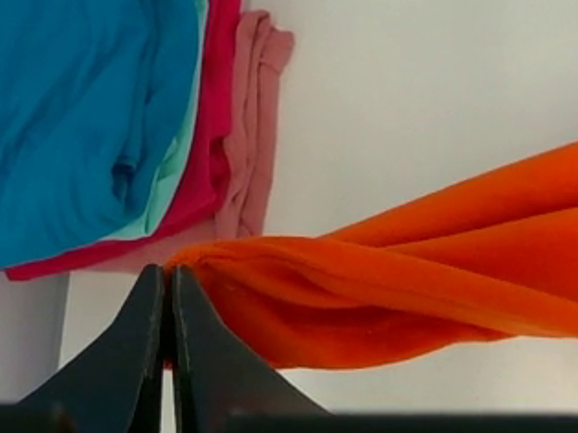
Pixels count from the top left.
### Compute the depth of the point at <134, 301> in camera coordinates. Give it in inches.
4.8 inches

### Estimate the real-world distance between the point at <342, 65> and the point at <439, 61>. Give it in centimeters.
6.7 centimeters

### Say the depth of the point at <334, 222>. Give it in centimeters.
49.6 centimeters

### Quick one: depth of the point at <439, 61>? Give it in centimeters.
49.8 centimeters

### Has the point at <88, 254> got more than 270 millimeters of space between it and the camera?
Yes

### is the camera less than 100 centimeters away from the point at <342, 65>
Yes

